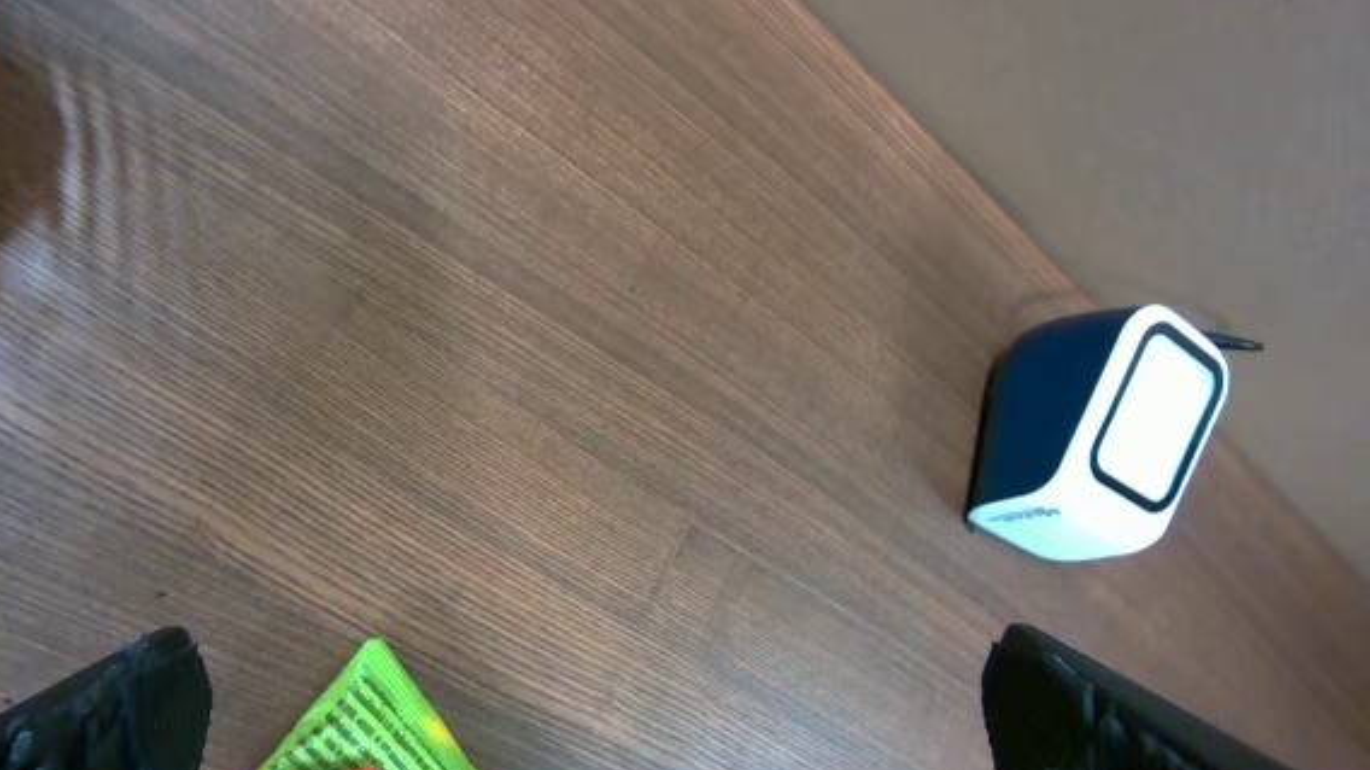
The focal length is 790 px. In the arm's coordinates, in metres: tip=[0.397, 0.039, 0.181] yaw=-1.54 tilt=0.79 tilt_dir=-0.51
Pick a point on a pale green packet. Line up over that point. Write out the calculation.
Pale green packet: at (370, 725)
Going straight down, the gripper lands at: (332, 593)
Gap right in the picture ≈ 0.008 m
Gap up in the picture ≈ -0.037 m
Picture right, in the arm's axes = (cos(yaw), sin(yaw)) = (cos(-1.54), sin(-1.54)) = (0.031, -1.000)
Picture up, in the arm's axes = (-sin(yaw), cos(yaw)) = (1.000, 0.031)
Move = gap right · picture right + gap up · picture up = 0.008 · (0.031, -1.000) + (-0.037) · (1.000, 0.031) = (-0.037, -0.009) m
Target = tip + move = (0.397, 0.039) + (-0.037, -0.009) = (0.360, 0.030) m
Distance to move = √((-0.037)² + (-0.009)²) = 0.038 m
Already lined up (within 0.02 m)? 0.038 ≥ 0.02, so no
